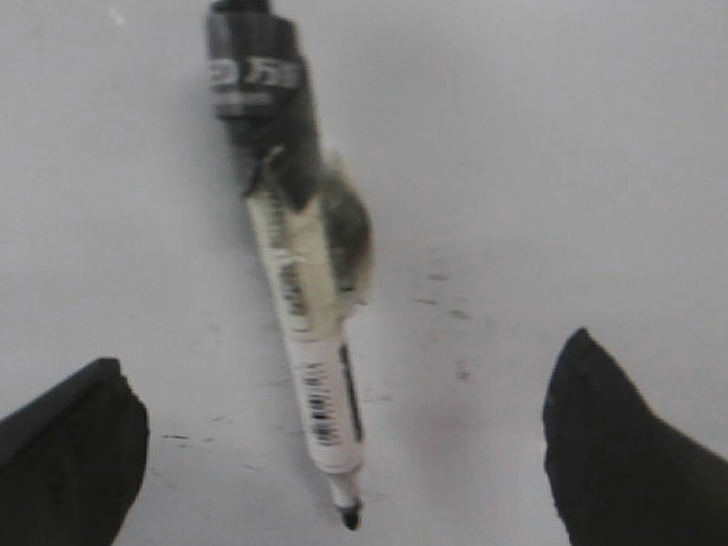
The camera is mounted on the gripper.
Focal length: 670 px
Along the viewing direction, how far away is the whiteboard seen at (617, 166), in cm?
16.7 cm
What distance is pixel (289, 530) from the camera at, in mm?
213 mm
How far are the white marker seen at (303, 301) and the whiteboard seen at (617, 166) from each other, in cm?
8.4 cm
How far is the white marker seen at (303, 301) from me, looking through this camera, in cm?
15.6 cm
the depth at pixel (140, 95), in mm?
165 mm
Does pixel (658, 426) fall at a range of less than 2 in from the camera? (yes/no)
no
